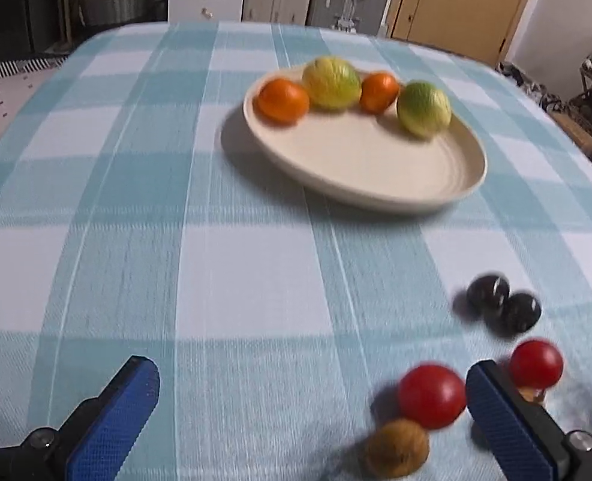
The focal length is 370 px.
farther from lens, point (222, 354) or point (47, 33):
point (47, 33)
point (442, 279) farther than point (131, 390) by:
149 millimetres
true distance point (464, 241) to point (113, 231):
254 millimetres
camera-to-point (464, 241) distance:
263 millimetres
